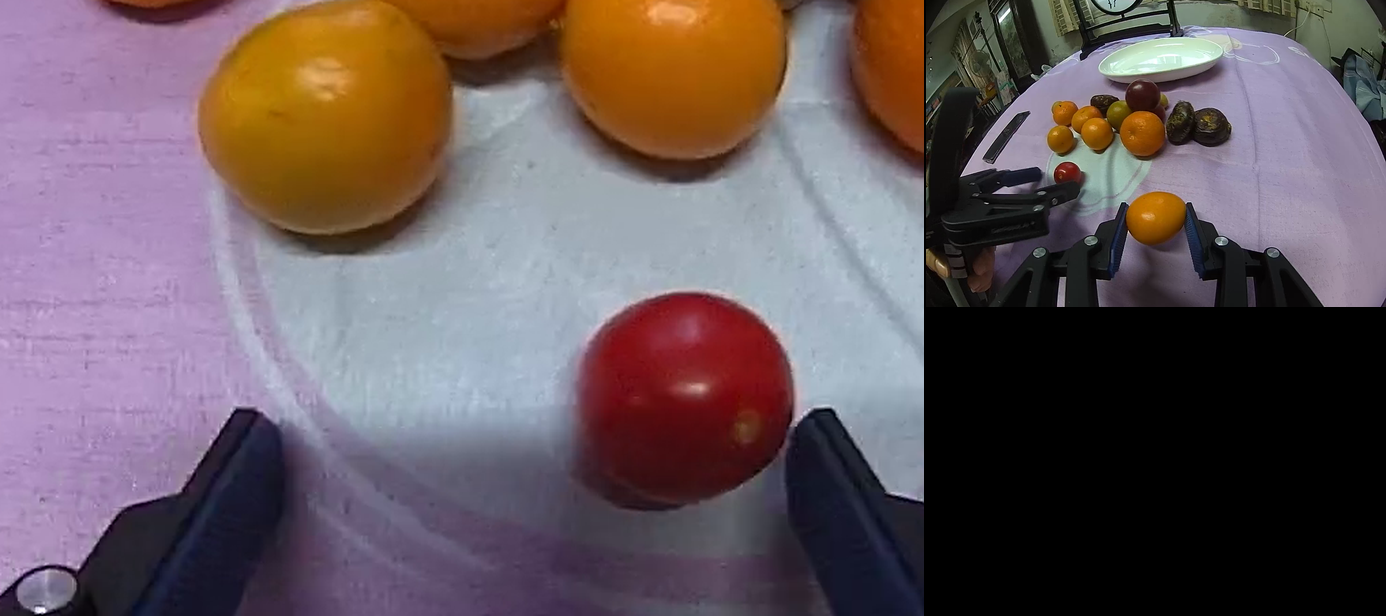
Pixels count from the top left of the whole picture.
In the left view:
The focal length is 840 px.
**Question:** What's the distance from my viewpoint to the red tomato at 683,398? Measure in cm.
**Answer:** About 10 centimetres

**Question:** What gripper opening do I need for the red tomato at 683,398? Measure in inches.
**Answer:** About 1 inch

